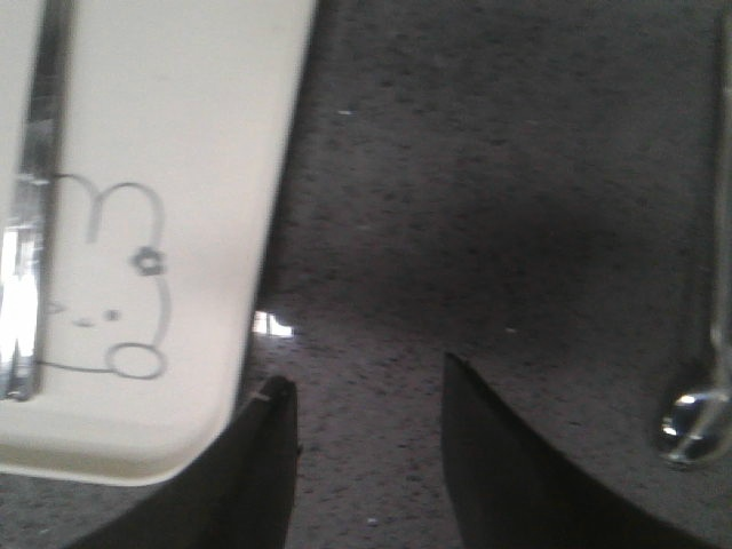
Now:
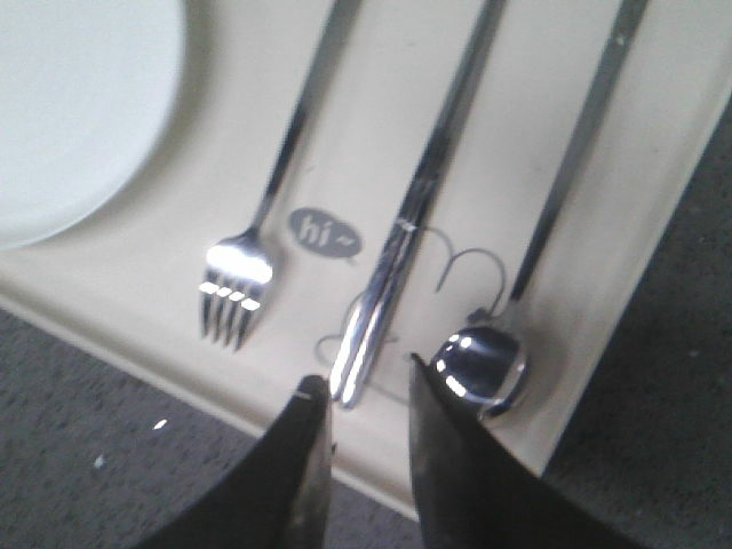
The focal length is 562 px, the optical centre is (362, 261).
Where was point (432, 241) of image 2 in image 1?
[70, 189]
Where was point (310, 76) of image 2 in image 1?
out of view
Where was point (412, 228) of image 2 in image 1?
[41, 182]
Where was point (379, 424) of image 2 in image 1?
[75, 403]
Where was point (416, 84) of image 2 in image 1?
out of view
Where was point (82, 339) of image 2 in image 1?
out of view
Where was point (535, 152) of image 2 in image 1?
[151, 60]
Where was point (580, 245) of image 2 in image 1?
[229, 153]
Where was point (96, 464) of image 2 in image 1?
out of view
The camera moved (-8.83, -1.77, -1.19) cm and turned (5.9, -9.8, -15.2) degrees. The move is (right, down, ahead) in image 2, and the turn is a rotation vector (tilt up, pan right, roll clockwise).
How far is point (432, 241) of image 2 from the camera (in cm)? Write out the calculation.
In image 1: (70, 189)
Lens distortion: small
Without the rotation = (70, 189) rotated by (-5.9, 9.8, 15.2) degrees = (204, 194)
Shift in x = 204 − 432 = -228 px
Pixels from centre = 204 − 362 = -158 px
Depth = (focal length × move right − pixels from centre × move ahead) ÷ shift = (562 × (-8.83) − (-158) × (-1.19)) ÷ (-228) = (-4962.46 − 188.02) ÷ (-228) = -5150.48 ÷ (-228) = 22.6 cm
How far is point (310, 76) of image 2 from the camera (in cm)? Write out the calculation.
In image 1: out of view, so can't triangulate
Depth ≈ 23.0 cm
